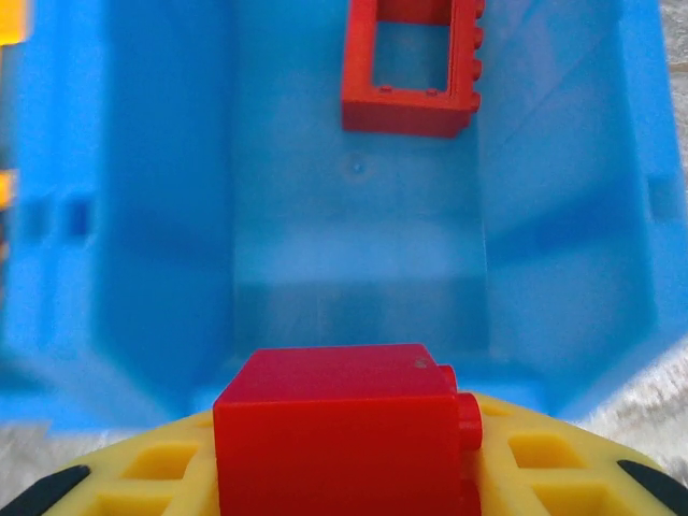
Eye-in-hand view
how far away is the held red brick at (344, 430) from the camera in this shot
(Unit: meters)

0.058 meters

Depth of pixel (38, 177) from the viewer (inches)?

4.0 inches

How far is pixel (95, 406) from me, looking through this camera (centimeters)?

12.7 centimeters

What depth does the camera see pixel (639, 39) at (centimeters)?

10.4 centimeters

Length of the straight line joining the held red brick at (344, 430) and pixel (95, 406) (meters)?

0.105 meters

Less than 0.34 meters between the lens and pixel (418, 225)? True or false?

True

